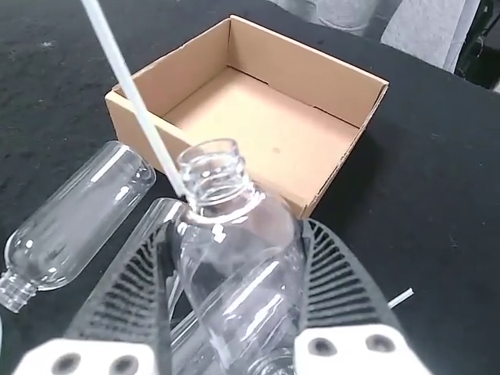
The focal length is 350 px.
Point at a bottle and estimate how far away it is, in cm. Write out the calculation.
Location: (55, 244)
Edges: (45, 204), (94, 253)
Size in pixels = √((94 - 45)² + (253 - 204)²) = 69 px
Real size ≈ 4.1 cm
Distance = focal length · real size / size in pixels = 350 · 4.1 / 69 = 20.8 cm
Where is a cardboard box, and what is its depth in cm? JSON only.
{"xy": [295, 107], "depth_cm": 32.4}
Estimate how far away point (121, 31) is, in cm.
39.2
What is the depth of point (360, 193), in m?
0.274
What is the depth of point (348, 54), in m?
0.394
